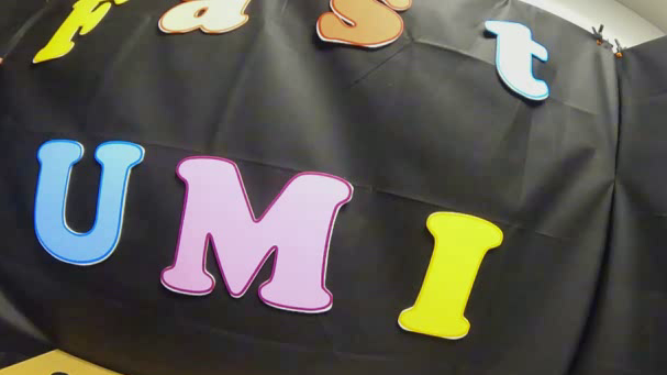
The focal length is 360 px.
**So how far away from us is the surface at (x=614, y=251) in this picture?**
About 24 inches

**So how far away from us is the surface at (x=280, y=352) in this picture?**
About 25 inches

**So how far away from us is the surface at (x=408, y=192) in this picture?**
About 26 inches

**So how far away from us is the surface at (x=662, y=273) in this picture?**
About 19 inches

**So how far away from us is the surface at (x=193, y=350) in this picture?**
About 25 inches

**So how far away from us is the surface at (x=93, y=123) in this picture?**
About 27 inches

